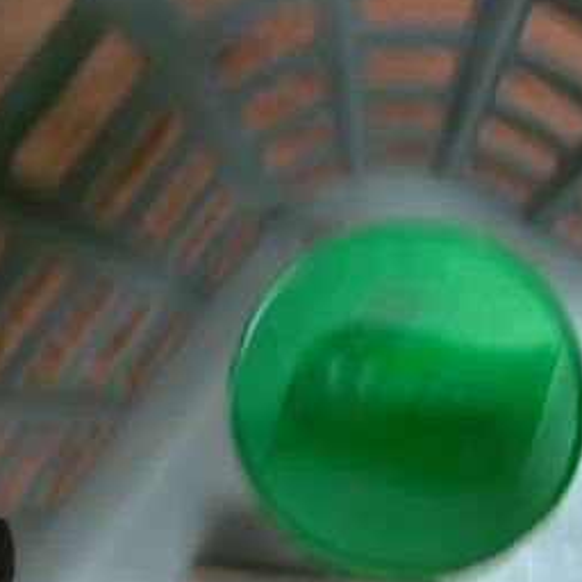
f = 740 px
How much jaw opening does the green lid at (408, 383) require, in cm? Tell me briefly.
The width across the green lid at (408, 383) works out to 6.7 cm.
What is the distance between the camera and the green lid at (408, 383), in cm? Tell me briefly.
Relative to the camera, the green lid at (408, 383) sits at a depth of 14.0 cm.
